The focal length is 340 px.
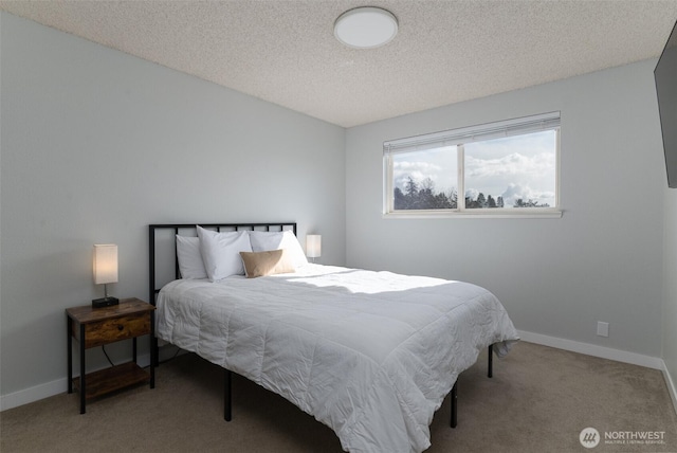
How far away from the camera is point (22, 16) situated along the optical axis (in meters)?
2.21

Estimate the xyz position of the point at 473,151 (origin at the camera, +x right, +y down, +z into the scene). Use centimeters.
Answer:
(152, -84, 380)

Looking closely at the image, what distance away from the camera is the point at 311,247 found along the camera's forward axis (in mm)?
4105

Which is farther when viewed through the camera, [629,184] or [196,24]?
[629,184]

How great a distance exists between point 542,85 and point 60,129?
407cm

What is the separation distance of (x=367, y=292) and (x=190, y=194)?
6.20ft

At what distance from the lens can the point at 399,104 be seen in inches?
152

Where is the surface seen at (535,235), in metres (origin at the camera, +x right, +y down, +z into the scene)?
(1.94, 0.09, 3.31)

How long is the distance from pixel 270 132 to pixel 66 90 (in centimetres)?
184

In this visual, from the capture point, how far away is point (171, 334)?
2.45 meters

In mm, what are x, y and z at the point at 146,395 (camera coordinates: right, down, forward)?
(-1326, 1165, 2330)

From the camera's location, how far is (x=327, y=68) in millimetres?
2947

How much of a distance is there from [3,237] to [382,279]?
2.58m

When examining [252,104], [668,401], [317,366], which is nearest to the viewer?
[317,366]

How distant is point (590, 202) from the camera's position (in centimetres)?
303

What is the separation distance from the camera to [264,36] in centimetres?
244

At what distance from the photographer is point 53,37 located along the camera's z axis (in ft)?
7.65

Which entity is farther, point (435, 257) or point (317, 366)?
point (435, 257)

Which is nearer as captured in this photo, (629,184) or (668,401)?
(668,401)

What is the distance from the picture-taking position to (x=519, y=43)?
252cm

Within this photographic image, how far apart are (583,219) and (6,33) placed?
4.59 m

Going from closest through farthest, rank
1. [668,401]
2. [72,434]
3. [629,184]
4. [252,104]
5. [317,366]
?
[317,366] → [72,434] → [668,401] → [629,184] → [252,104]

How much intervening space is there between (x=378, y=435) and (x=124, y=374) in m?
2.07
